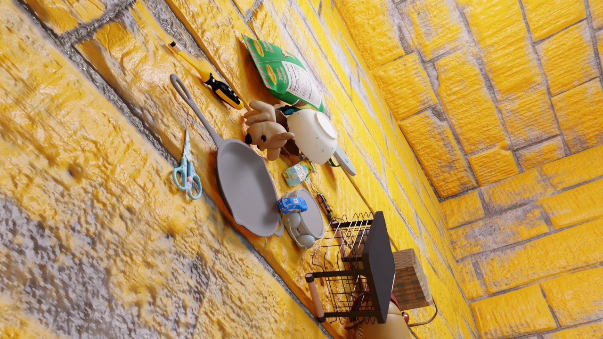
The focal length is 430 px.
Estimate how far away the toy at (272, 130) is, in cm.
91.5
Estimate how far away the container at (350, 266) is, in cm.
93.2
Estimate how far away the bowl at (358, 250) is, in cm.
116.2
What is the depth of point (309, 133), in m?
1.06
